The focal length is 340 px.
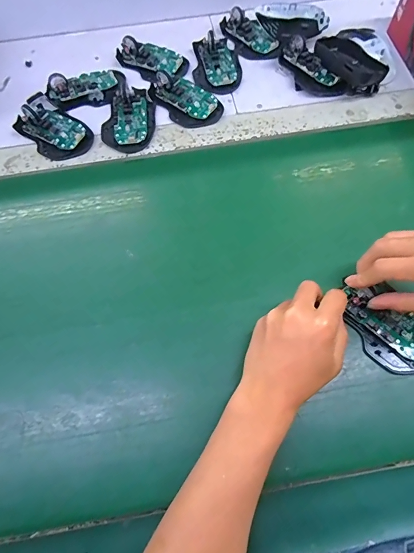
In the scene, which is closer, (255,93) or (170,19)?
(255,93)

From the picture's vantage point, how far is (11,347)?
1.156 feet

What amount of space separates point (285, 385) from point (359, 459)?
0.111 meters

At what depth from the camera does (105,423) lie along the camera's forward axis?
32.0 centimetres

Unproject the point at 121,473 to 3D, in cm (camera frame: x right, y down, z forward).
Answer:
(-7.8, 17.8, 30.6)

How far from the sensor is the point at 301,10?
542mm

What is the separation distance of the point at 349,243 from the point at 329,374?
181 millimetres

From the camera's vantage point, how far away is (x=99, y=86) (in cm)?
50.3

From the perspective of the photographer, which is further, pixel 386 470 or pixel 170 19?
pixel 170 19

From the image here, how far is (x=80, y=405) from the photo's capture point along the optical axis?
32.9cm

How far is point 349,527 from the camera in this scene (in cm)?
28.6

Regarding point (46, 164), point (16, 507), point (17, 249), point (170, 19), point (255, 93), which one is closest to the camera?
point (16, 507)

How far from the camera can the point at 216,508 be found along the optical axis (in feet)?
0.809

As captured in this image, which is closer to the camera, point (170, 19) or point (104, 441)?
point (104, 441)

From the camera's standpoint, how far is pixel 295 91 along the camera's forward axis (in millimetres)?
499

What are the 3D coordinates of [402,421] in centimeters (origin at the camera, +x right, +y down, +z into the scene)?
(18.4, 13.6, 31.8)

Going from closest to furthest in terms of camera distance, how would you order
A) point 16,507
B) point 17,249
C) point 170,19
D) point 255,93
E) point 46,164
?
point 16,507
point 17,249
point 46,164
point 255,93
point 170,19

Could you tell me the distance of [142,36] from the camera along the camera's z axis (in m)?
0.582

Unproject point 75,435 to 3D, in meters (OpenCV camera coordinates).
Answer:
(-0.123, 0.149, 0.315)

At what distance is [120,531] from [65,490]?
6.1 cm

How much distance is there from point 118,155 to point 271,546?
45.9 cm

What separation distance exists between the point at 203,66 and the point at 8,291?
430 millimetres

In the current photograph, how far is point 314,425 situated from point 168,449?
0.138 m
